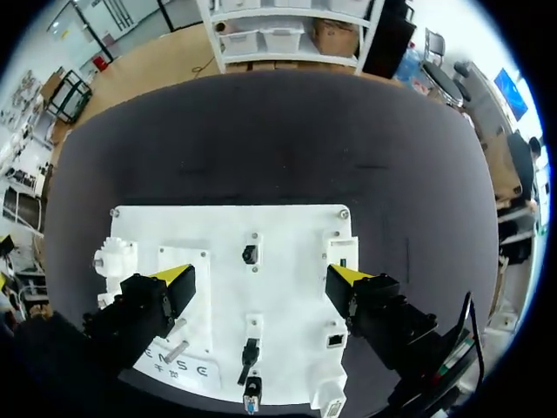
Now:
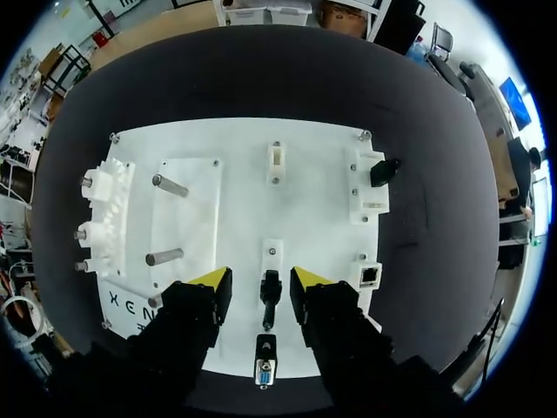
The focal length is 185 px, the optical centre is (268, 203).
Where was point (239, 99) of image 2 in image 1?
[221, 180]
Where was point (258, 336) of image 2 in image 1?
[248, 378]
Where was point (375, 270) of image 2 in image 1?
[341, 336]
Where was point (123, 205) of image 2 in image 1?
hidden
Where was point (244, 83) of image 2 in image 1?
[225, 159]
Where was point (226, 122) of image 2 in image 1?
[210, 210]
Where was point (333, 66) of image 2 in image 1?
[316, 124]
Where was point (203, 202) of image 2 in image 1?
[197, 285]
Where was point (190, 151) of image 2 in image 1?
[182, 237]
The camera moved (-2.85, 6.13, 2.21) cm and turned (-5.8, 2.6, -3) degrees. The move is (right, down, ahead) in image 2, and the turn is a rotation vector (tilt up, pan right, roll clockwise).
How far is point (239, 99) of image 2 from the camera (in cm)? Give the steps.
Match in image 1: (221, 180)
Lens distortion: too large to triangulate
Depth by eye ≈ 17.0 cm
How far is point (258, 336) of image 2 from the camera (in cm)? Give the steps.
Match in image 1: (248, 378)
Lens distortion: too large to triangulate
Depth by eye ≈ 11.9 cm
